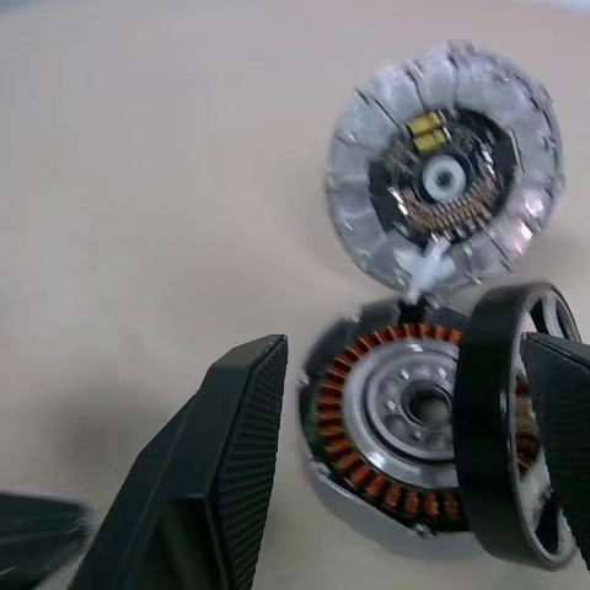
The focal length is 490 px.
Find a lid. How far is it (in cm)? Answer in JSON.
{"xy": [446, 171], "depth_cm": 18.5}
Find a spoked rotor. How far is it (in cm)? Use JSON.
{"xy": [507, 424], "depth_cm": 10.9}
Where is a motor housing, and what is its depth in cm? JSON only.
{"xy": [408, 443], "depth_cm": 15.8}
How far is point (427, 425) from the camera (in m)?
0.163
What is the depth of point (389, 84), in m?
0.167
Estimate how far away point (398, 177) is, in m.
0.183
